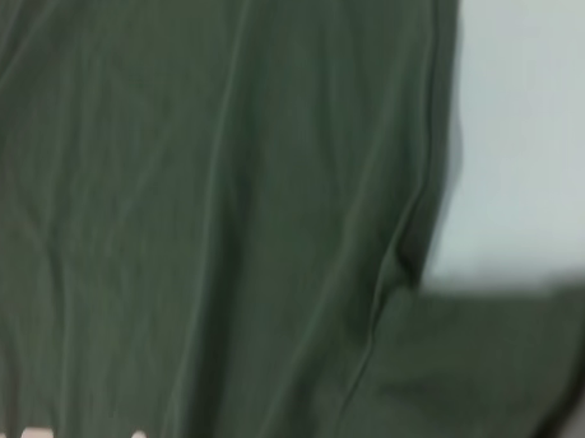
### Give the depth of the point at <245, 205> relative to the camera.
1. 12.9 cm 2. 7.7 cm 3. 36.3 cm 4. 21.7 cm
3

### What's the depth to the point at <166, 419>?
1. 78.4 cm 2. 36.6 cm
2

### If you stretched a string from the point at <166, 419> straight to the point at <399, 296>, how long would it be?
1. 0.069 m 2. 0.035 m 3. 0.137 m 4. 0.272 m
3

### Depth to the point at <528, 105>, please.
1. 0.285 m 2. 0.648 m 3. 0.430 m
1

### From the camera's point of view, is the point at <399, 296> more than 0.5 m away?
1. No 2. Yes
1

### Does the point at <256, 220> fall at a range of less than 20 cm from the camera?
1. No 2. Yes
1

